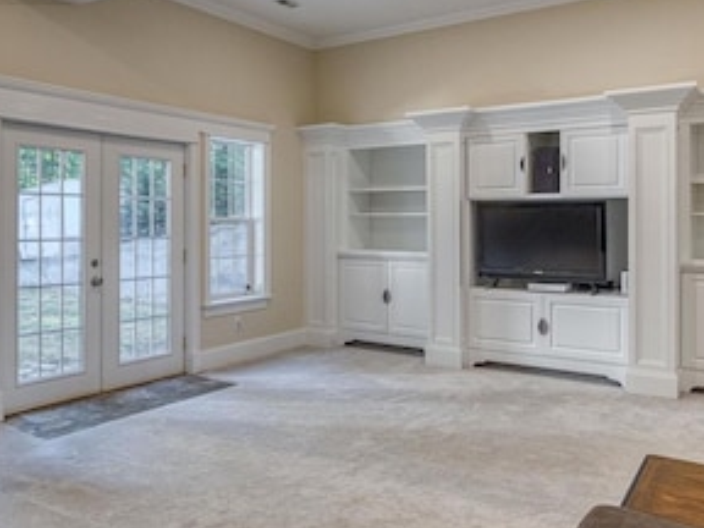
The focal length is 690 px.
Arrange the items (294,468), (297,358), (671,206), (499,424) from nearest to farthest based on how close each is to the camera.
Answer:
(294,468) → (499,424) → (671,206) → (297,358)

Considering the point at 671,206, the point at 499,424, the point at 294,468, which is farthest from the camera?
the point at 671,206

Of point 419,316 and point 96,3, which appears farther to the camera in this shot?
point 419,316

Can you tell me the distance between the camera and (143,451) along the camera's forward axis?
3.74 metres

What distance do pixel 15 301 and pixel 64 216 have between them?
710 millimetres

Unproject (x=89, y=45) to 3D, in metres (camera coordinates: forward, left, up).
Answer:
(4.66, 1.90, 1.58)

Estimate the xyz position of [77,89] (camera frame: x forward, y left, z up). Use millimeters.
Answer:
(4538, 1943, 1233)

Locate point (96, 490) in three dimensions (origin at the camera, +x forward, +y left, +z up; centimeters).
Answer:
(317, 123, -108)

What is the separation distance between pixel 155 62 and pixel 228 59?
3.10ft

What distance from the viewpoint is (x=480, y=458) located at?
3.94 metres

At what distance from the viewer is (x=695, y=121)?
5.53 metres

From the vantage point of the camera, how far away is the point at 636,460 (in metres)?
4.01

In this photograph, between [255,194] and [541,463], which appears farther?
[255,194]

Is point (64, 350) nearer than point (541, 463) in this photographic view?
No

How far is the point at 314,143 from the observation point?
7052 mm

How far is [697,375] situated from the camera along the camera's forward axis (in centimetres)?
564

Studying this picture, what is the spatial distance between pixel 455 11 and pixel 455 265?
2.29 metres

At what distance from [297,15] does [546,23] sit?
2.15 meters

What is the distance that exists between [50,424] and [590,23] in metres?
5.21

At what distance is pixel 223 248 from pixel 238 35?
1961mm

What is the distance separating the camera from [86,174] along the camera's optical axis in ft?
15.5

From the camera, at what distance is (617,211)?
6112 millimetres

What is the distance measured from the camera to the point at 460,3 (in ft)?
20.3
